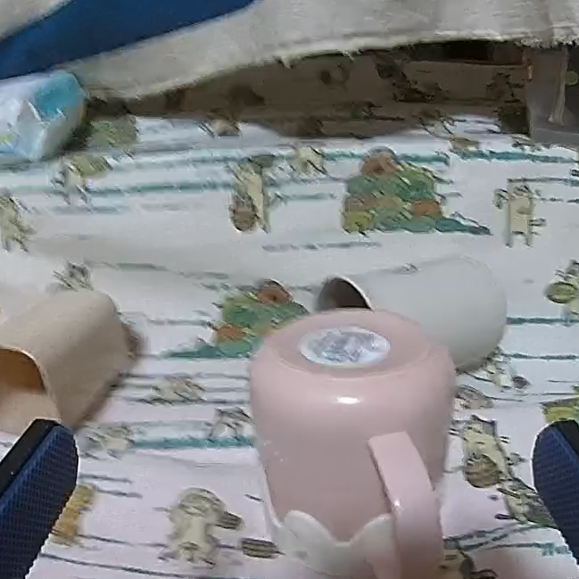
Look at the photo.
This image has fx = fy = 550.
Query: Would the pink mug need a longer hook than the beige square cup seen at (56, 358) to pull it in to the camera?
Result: No
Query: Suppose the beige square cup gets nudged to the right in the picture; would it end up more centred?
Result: Yes
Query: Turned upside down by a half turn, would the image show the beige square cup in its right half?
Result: Yes
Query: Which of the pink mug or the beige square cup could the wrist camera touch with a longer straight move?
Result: The beige square cup
